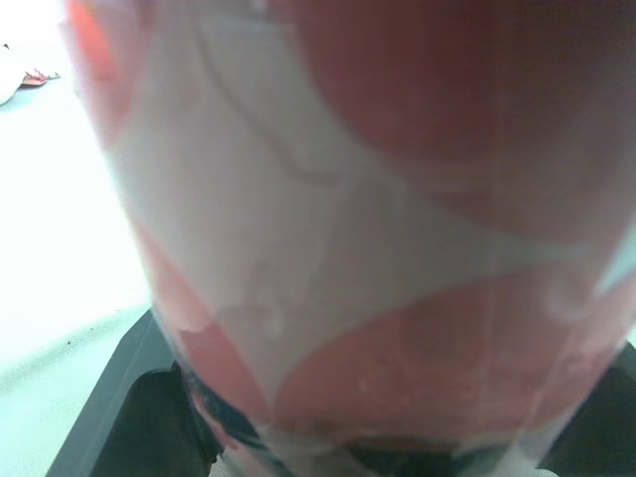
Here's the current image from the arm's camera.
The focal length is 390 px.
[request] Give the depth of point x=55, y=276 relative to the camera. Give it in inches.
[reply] 5 inches
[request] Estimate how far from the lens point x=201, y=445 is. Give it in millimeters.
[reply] 73 millimeters
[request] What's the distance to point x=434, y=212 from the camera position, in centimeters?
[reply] 4 centimeters
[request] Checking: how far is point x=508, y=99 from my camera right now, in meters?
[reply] 0.04 meters
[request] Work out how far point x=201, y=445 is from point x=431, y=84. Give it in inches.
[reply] 3 inches
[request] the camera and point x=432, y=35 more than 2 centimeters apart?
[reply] yes
